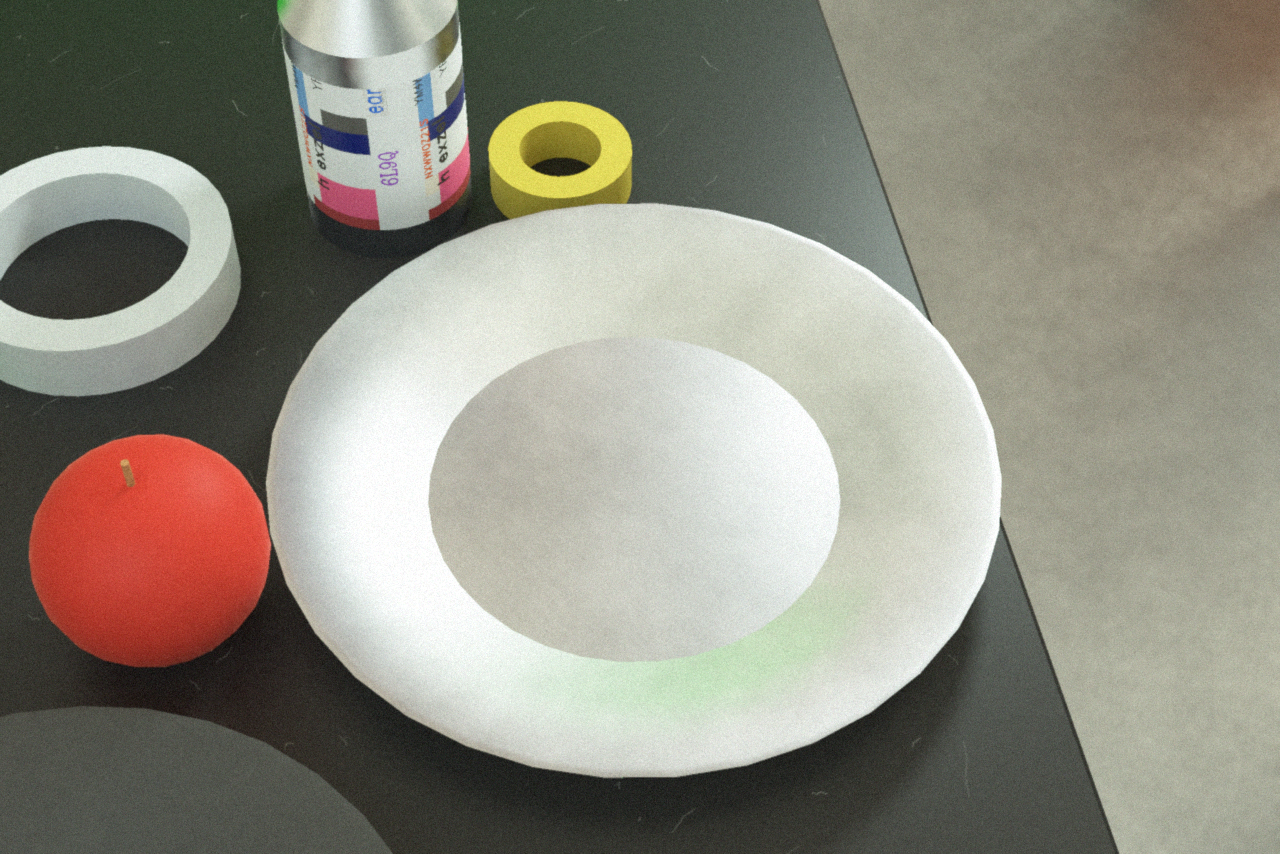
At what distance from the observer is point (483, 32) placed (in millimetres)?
824

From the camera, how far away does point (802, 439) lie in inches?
26.65

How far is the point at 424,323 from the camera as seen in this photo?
696 mm

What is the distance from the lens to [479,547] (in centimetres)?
64.5

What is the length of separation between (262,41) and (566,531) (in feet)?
0.963

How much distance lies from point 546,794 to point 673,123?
31.1cm

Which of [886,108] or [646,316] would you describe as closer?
[646,316]

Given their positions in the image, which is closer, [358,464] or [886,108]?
[358,464]

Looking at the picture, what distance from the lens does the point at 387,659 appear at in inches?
23.61

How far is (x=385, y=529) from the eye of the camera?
0.643 meters

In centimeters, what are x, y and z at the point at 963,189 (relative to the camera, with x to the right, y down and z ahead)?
(35.4, -26.0, 211.5)

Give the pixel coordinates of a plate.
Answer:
[633,490]

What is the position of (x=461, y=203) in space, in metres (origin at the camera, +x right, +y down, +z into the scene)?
(-0.068, -0.086, 0.741)

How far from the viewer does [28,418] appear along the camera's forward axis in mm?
684

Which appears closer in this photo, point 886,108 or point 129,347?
point 129,347

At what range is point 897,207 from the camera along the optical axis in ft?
6.875

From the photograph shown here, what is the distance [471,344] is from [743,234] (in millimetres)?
110

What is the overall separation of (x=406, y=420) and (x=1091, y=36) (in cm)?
178.6
